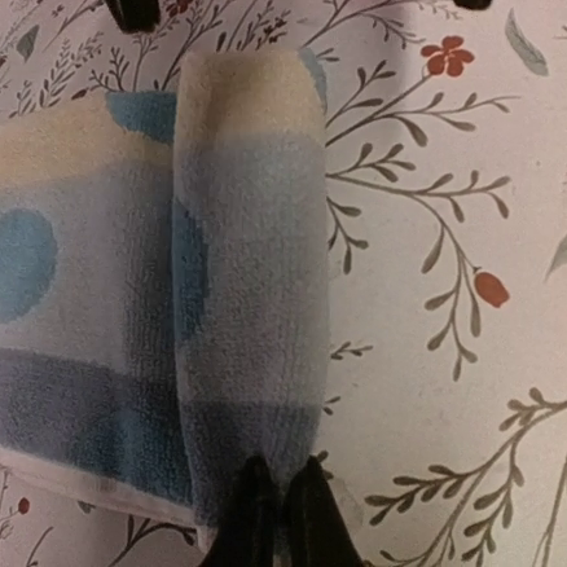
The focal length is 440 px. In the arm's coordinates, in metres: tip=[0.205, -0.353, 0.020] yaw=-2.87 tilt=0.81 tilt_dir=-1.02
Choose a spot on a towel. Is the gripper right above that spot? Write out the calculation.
Towel: at (113, 291)
Spot straight below the gripper: (299, 463)
Offset right in the image: about -0.053 m
Offset up in the image: about 0.047 m
Image right, in the arm's axes = (cos(yaw), sin(yaw)) = (cos(-2.87), sin(-2.87)) = (-0.963, -0.268)
Image up, in the arm's axes = (-sin(yaw), cos(yaw)) = (0.268, -0.963)
Move = offset right * image right + offset up * image up = -0.053 * (-0.963, -0.268) + 0.047 * (0.268, -0.963) = (0.064, -0.031) m
New position = tip + move = (0.205, -0.353) + (0.064, -0.031) = (0.269, -0.384) m
Length of the move = sqrt(0.064^2 + (-0.031)^2) = 0.071 m
Lined up (within 0.02 m)? 0.071 >= 0.02, so no
